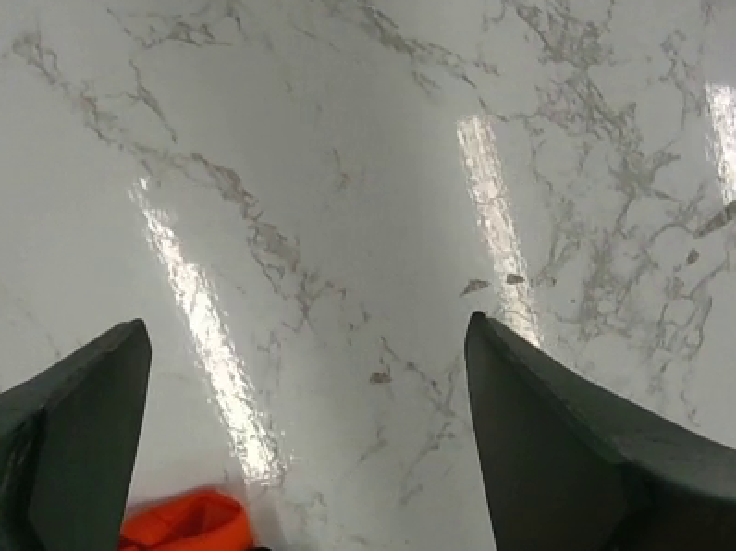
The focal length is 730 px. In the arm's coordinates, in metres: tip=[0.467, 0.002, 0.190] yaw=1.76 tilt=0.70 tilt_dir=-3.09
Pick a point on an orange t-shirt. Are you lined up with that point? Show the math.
Orange t-shirt: at (172, 548)
Spot straight below the gripper: (265, 212)
Error right in the picture ≈ -0.047 m
Error up in the picture ≈ -0.153 m
Picture right, in the arm's axes = (cos(yaw), sin(yaw)) = (cos(1.76), sin(1.76)) = (-0.188, 0.982)
Picture up, in the arm's axes = (-sin(yaw), cos(yaw)) = (-0.982, -0.188)
Move = error right × picture right + error up × picture up = -0.047 × (-0.188, 0.982) + (-0.153) × (-0.982, -0.188) = (0.159, -0.017) m
Goal = tip + move = (0.467, 0.002) + (0.159, -0.017) = (0.626, -0.015) m
Distance to move = √(0.159² + (-0.017)²) = 0.160 m
Lined up (within 0.02 m)? 0.160 ≥ 0.02, so no
